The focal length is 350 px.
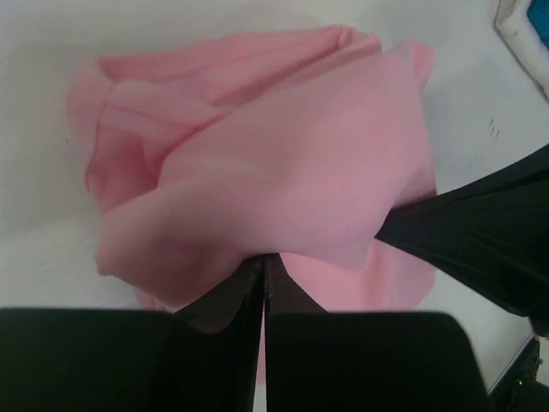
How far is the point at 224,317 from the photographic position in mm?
74

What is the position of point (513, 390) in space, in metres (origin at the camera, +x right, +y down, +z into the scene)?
(0.384, 0.296, 0.547)

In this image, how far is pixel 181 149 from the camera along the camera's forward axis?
16.1 centimetres

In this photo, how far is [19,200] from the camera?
154 mm

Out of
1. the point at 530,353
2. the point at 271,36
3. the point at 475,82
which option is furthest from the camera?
the point at 530,353

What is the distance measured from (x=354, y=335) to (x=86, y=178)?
159 mm

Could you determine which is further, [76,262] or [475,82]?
[475,82]

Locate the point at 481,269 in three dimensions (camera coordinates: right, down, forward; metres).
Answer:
(0.103, 0.032, 0.171)

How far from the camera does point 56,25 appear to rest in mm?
152

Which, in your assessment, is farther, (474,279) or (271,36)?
(271,36)

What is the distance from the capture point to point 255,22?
205 mm

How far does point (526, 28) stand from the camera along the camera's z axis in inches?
14.07

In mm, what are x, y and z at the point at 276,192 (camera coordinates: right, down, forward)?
(1, -5, 136)

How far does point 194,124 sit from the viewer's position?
163mm

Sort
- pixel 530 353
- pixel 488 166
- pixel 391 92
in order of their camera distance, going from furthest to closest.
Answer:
pixel 530 353
pixel 488 166
pixel 391 92

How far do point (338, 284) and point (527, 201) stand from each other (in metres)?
0.11

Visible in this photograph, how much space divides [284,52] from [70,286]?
0.575ft

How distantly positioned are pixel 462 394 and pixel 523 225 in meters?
0.15

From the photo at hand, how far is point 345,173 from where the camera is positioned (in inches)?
5.91

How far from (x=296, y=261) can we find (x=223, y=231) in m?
0.07

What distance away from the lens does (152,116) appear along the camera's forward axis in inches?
6.03

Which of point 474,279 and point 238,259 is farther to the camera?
point 474,279

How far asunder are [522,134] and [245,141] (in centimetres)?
44.6
